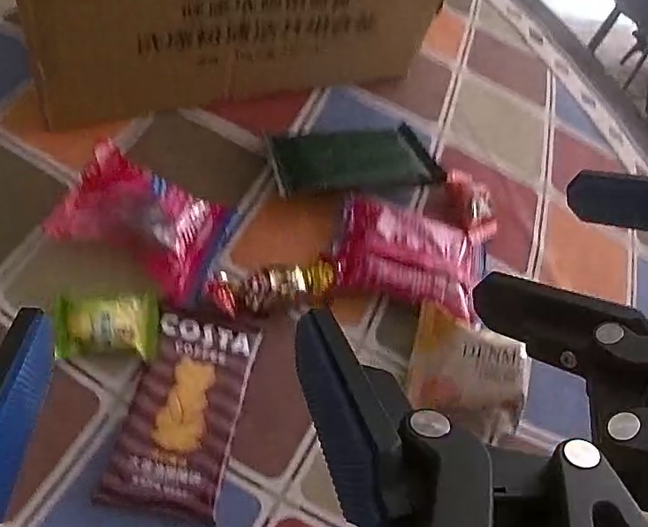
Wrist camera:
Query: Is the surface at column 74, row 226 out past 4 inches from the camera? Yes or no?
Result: yes
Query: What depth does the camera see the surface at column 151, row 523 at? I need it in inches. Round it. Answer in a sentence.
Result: Looking through the camera, the surface at column 151, row 523 is about 7 inches away.
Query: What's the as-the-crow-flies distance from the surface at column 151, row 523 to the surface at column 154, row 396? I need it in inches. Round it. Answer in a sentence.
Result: Between the surface at column 151, row 523 and the surface at column 154, row 396, the distance is 2 inches.
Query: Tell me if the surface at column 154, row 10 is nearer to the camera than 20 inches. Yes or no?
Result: yes
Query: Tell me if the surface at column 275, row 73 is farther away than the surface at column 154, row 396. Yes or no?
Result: yes
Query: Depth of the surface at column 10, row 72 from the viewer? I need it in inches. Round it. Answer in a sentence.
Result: The distance from the camera to the surface at column 10, row 72 comes out to 11 inches.
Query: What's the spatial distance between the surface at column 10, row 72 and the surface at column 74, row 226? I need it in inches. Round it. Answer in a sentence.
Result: Measured in 3D, the distance from the surface at column 10, row 72 to the surface at column 74, row 226 is 6 inches.
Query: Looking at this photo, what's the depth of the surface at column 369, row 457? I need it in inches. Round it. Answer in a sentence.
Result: The distance from the camera to the surface at column 369, row 457 is 3 inches.
